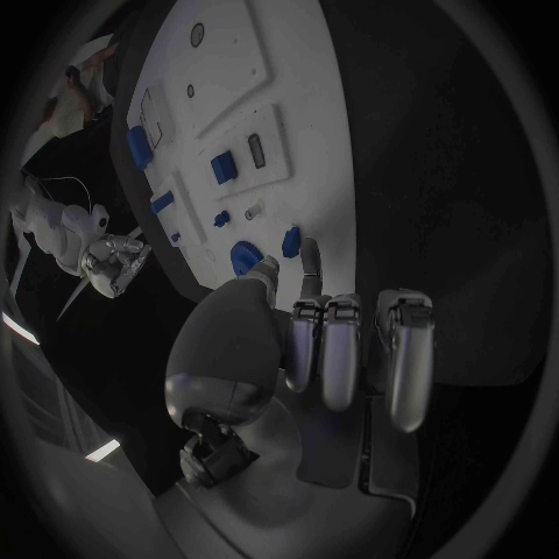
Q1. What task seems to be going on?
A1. Picking up small parts, perhaps for assembly

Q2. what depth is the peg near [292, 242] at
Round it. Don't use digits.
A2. Fifteen centimetres

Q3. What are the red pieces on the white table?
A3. The colored pieces on the white table are blue, not red.

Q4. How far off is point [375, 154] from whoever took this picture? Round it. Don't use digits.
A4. Nine centimetres

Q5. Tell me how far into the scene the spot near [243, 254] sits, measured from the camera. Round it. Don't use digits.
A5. Twenty-one centimetres

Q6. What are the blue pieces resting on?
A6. A white table and pale boards on it

